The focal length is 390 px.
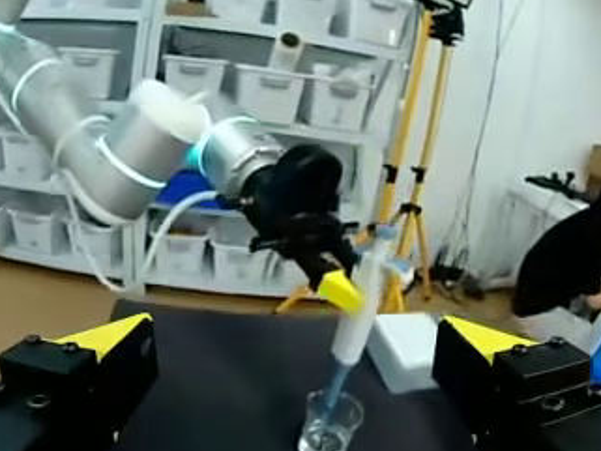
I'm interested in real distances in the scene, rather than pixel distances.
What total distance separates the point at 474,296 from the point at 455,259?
0.343 meters

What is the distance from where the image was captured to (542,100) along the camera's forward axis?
2408 mm

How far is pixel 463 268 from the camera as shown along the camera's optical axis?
2753mm

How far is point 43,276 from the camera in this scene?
1.822m

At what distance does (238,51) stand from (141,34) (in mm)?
617

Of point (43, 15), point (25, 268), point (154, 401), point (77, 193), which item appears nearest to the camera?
point (77, 193)

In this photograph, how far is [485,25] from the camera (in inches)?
84.06

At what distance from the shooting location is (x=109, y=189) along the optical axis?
16.01 inches

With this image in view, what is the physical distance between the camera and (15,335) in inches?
53.72

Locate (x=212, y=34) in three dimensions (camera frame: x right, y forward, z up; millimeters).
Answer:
(-469, 1878, 1000)

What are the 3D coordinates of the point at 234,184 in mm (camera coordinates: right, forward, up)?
(-73, 435, 45)

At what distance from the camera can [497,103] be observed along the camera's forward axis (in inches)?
92.97

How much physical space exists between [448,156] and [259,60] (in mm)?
1347

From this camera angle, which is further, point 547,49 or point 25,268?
point 547,49

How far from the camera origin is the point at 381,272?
33.1cm

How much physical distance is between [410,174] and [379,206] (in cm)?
66.0

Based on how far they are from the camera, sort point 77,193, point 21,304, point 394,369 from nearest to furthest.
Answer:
point 77,193
point 394,369
point 21,304

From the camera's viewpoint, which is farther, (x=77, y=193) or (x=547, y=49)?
(x=547, y=49)

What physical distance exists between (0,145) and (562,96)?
12.133 feet

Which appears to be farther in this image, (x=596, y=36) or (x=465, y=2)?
(x=596, y=36)

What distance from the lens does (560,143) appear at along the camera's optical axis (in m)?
2.563

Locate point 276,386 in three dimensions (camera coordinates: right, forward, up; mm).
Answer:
(-35, 542, -235)

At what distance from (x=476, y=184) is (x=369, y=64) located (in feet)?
4.763
